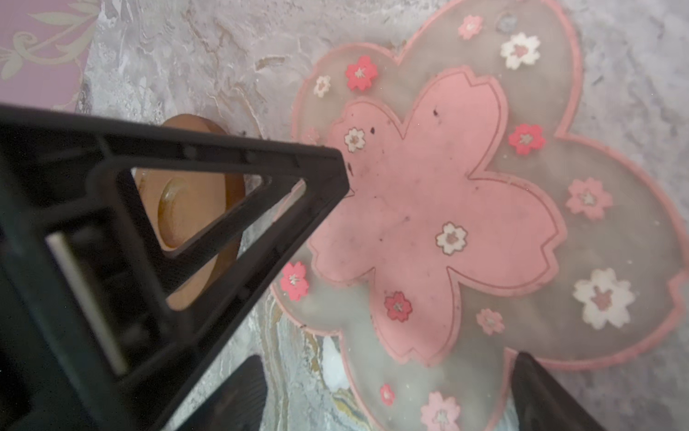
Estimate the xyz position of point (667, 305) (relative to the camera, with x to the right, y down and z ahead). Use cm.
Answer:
(8.4, 2.2, 7.3)

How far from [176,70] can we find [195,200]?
0.099 meters

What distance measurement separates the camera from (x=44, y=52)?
1.208ft

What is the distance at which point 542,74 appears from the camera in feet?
0.297

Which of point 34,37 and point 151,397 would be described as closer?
point 151,397

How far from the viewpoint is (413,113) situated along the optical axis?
0.388ft

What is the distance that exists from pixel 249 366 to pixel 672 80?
5.44 inches

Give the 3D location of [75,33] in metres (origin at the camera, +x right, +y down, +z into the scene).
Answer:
(-0.295, -0.189, 0.376)

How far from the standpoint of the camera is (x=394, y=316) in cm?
12.1

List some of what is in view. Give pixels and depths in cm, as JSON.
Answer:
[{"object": "pink flower coaster", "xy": [444, 211], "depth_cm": 11.0}]

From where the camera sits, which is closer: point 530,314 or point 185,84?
point 530,314

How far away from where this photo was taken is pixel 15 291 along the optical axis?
58 mm

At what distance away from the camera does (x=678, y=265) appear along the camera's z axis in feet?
0.233

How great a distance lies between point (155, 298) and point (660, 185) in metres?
0.128

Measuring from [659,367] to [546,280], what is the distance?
0.032 metres

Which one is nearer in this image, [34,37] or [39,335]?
[39,335]

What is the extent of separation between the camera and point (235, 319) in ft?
0.274

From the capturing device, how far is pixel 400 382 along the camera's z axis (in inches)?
4.67
